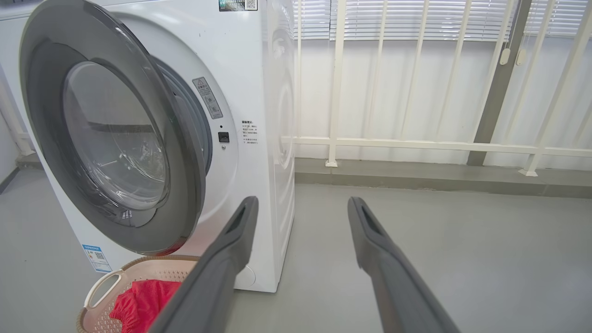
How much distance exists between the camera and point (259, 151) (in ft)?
1.50

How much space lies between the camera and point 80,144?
0.51 m

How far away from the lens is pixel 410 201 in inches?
44.34

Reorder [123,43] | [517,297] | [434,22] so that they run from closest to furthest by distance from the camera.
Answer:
[123,43], [517,297], [434,22]

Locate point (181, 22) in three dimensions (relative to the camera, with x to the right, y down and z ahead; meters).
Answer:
(-0.192, -0.247, 0.386)

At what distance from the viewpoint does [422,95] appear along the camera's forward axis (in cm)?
122.2

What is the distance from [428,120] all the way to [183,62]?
4.211 ft

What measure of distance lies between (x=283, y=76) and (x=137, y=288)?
0.59 m

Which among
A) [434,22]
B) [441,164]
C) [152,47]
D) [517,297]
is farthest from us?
[441,164]

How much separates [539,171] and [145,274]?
187.3cm

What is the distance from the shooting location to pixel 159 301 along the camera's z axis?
0.48m

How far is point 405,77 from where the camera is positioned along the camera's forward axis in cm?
120.4

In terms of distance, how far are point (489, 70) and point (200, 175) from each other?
1493 mm

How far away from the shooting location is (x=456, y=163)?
138.7 cm

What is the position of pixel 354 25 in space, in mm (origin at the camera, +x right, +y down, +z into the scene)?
(306, -692, 1111)

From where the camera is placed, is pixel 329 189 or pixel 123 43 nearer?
pixel 123 43

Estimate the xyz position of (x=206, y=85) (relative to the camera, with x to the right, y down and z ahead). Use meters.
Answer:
(-0.166, -0.154, 0.436)

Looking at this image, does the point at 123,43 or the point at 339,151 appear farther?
the point at 339,151

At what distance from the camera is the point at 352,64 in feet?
4.00

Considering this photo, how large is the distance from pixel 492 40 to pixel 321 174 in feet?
3.57

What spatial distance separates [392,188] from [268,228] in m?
0.97

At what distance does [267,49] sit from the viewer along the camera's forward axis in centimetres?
40.6
